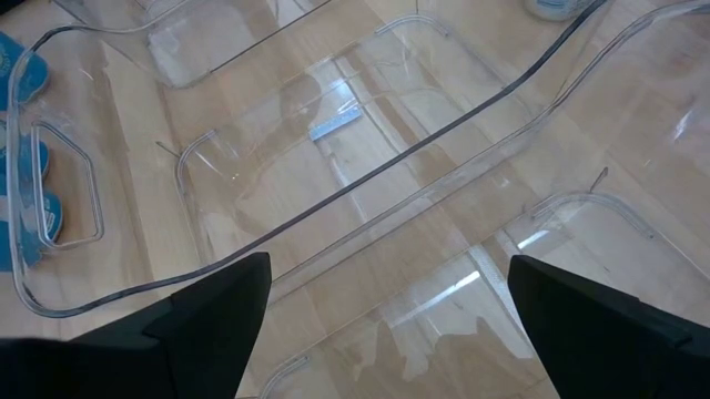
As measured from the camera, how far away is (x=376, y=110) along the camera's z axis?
250mm

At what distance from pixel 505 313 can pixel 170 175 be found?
0.814ft

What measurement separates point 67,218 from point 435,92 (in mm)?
299

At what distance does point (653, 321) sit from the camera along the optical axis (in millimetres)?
65

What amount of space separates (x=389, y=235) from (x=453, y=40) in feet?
0.500

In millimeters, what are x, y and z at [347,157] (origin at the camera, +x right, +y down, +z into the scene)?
(-6, -29, 240)

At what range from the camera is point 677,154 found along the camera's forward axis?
0.628ft

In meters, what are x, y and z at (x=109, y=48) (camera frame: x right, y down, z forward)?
(-0.250, -0.155, 0.360)

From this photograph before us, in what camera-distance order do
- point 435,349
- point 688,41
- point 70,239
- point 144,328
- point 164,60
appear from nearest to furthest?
point 144,328, point 435,349, point 688,41, point 70,239, point 164,60

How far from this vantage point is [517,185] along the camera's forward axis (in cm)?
20.6

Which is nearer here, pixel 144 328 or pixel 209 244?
pixel 144 328

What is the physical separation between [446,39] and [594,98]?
106 mm

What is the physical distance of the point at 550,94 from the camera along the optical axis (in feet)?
0.730

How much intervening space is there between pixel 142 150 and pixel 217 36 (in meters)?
0.124

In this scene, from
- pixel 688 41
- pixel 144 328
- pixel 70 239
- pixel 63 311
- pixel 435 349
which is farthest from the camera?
pixel 70 239

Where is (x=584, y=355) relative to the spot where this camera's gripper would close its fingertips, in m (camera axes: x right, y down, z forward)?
(0.038, 0.014, -0.034)

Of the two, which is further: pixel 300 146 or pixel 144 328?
pixel 300 146

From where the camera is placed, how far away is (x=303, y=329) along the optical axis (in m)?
0.203

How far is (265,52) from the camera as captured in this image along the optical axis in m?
0.301

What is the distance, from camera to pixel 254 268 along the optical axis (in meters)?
0.092

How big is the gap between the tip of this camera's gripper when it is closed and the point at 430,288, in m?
0.095

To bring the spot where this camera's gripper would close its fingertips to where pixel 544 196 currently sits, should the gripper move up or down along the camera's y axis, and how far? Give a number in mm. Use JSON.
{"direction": "up", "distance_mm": 21}

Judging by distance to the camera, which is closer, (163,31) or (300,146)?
(300,146)

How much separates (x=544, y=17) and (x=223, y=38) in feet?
0.859

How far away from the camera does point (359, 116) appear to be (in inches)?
9.89

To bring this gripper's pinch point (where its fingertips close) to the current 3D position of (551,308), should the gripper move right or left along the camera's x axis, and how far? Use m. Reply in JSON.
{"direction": "right", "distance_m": 0.036}

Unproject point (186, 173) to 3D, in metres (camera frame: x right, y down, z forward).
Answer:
(-0.127, -0.021, 0.269)
